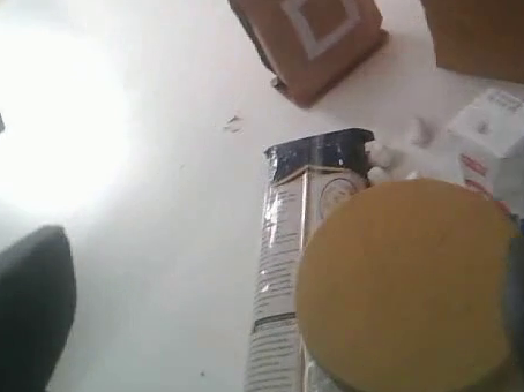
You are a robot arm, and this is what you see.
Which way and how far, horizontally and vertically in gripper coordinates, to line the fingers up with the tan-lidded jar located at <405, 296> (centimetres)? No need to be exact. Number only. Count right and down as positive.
4, 6
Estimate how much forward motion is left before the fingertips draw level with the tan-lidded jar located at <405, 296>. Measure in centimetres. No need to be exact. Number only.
7
